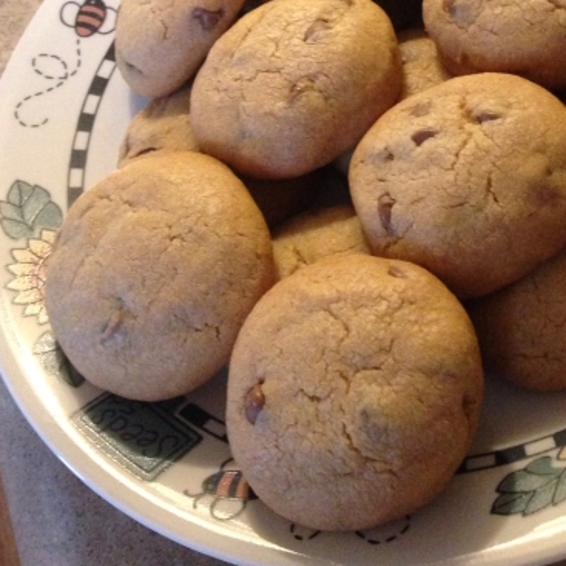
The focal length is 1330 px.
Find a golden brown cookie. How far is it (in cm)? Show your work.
Location: (353, 394)
Endpoints: (301, 523), (406, 264)
Span in pixels = √((406 - 301)² + (523 - 264)²) = 279 px
Real span ≈ 6.4 cm
Distance = focal length × real span / span in pixels = 1330 × 6.4 / 279 = 30.5 cm
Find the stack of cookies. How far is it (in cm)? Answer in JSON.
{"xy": [443, 134], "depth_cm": 33.0}
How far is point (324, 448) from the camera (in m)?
0.300
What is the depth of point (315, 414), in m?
0.303
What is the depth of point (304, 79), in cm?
34.9
